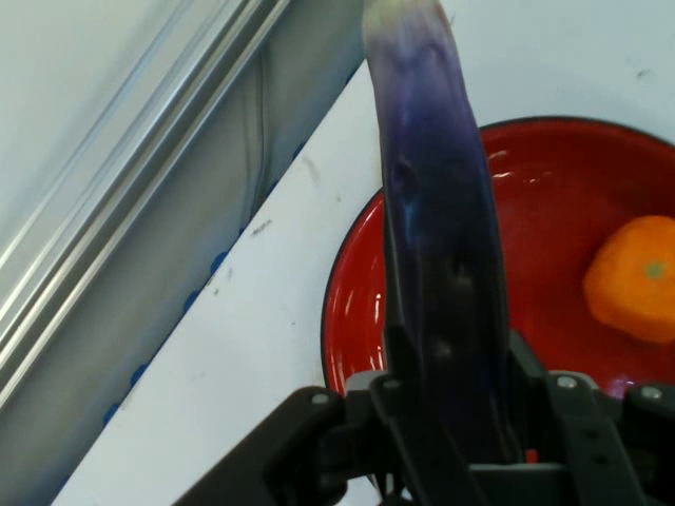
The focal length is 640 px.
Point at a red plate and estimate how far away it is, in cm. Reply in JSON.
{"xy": [548, 201], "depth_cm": 38.8}
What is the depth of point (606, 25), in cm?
40.4
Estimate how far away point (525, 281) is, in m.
0.384
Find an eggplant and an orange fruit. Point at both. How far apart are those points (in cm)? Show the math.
Eggplant: pixel (443, 242), depth ~ 15.7 cm
Orange fruit: pixel (635, 278), depth ~ 31.8 cm
Gap across the image ~ 12.2 cm
Depth gap = 31.8 - 15.7 = 16.1 cm
Distance = sqrt(gap across the image**2 + depth gap**2) = sqrt(12.2**2 + 16.1**2) = 20.2 cm
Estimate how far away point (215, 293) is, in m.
0.452
